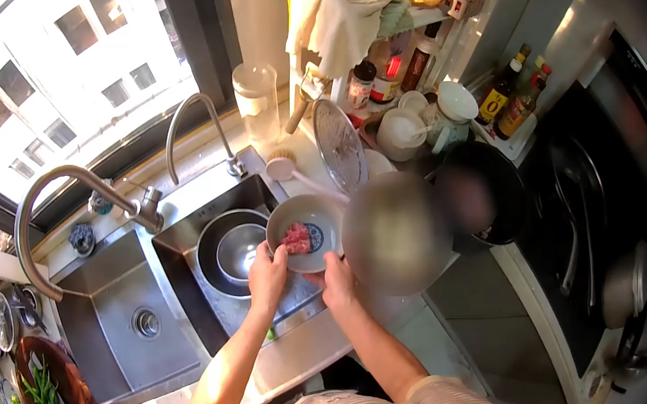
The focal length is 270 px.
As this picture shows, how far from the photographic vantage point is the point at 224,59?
482 mm

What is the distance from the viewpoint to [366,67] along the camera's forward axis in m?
0.569

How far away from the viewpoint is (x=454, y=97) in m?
0.544

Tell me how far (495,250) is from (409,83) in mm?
501

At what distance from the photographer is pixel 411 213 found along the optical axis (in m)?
0.561

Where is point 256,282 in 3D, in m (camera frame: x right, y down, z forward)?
(-0.103, 0.128, 0.409)

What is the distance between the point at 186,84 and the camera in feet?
2.402

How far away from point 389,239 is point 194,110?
0.544 m

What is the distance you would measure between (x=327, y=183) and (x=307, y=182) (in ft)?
0.150

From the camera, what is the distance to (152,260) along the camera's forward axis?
19.98 inches

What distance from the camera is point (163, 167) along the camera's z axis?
568mm

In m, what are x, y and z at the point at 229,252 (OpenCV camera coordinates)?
(-0.241, 0.133, 0.671)

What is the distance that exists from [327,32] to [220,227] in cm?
52.6

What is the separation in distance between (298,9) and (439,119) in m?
0.397

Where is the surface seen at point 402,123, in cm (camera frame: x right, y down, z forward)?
(19.1, -18.4, 61.0)

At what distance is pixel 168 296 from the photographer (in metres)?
0.485

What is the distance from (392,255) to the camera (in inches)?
20.60
